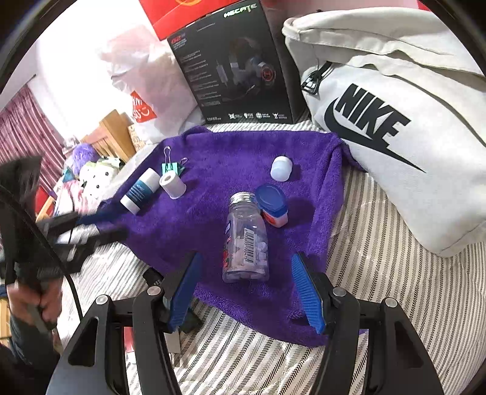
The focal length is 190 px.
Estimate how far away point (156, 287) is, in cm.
7.4
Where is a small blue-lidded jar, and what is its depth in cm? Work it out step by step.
Position in the image: (270, 198)
Endpoints: (265, 183), (281, 226)
Apparent span = √((281 - 265)² + (226 - 183)²) = 46 px
Actual span ≈ 4.2 cm
Distance from the camera = focal length · actual span / apparent span = 190 · 4.2 / 46 = 17.3 cm
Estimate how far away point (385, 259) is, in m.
0.129
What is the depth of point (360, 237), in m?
0.151
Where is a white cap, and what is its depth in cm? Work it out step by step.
Position in the image: (281, 170)
Endpoints: (278, 181), (284, 156)
Apparent span = √((284 - 278)² + (181 - 156)²) = 26 px
Actual span ≈ 3.0 cm
Distance from the camera = focal length · actual span / apparent span = 190 · 3.0 / 26 = 21.9 cm
